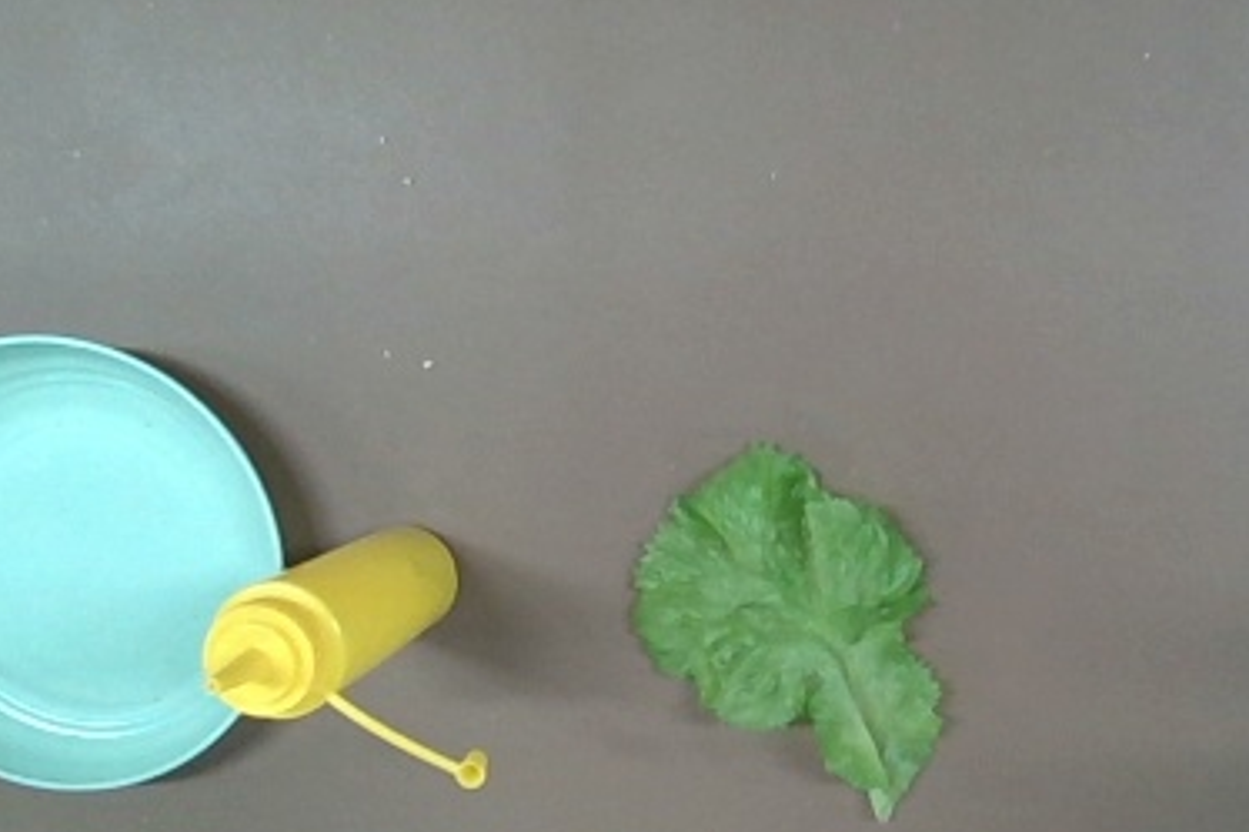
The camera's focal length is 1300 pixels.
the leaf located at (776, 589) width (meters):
0.143
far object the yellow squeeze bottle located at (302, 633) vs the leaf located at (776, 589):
leaf
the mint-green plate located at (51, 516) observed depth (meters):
0.567
